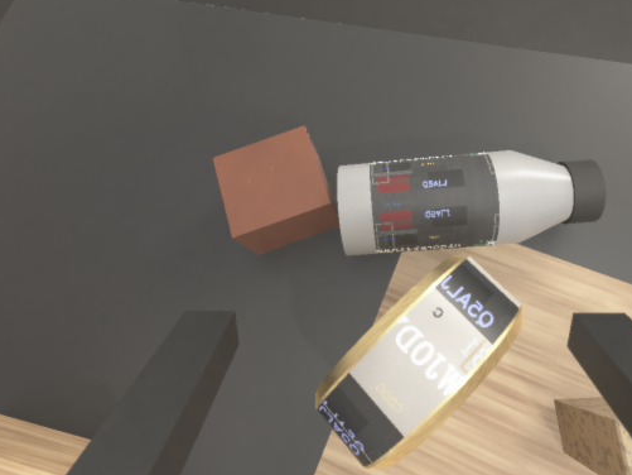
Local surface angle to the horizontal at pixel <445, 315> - 20 degrees
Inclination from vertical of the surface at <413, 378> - 80 degrees
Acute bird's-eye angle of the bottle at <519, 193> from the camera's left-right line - 1 degree
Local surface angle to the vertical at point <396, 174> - 68 degrees
